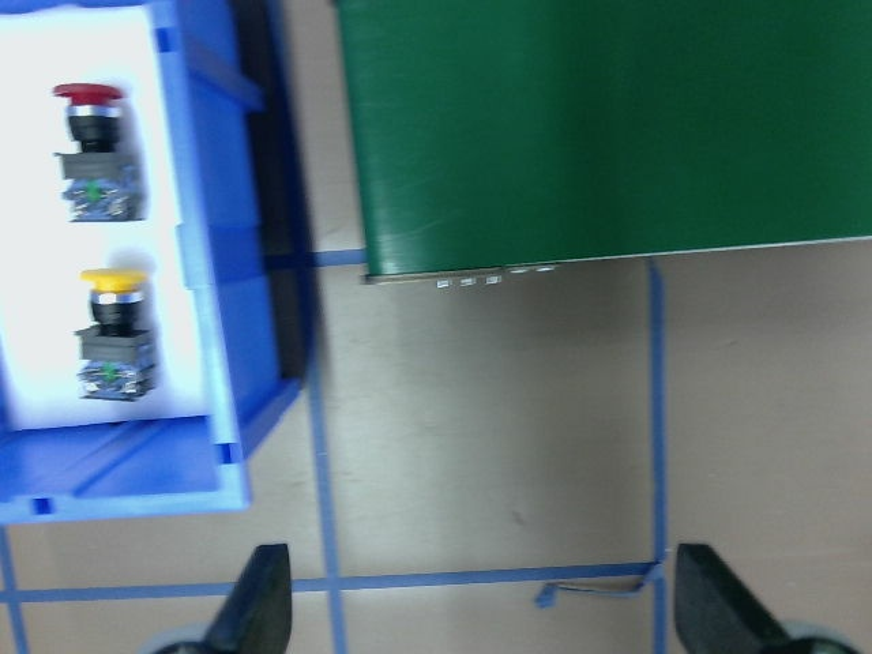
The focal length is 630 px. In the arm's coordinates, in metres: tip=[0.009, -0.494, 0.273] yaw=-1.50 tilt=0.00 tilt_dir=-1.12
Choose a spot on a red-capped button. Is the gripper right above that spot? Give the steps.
Red-capped button: pixel (83, 94)
Spot straight below the gripper: (459, 367)
Gap right in the picture: about -0.208 m
Gap up in the picture: about 0.171 m
Picture right, in the arm's axes = (cos(yaw), sin(yaw)) = (cos(-1.50), sin(-1.50)) = (0.071, -0.997)
Picture up, in the arm's axes = (-sin(yaw), cos(yaw)) = (0.997, 0.071)
Move = gap right * picture right + gap up * picture up = -0.208 * (0.071, -0.997) + 0.171 * (0.997, 0.071) = (0.156, 0.220) m
Goal = tip + move = (0.009, -0.494) + (0.156, 0.220) = (0.165, -0.274) m
Length of the move = sqrt(0.156^2 + 0.220^2) = 0.270 m
Lined up (within 0.02 m)? 0.270 >= 0.02, so no
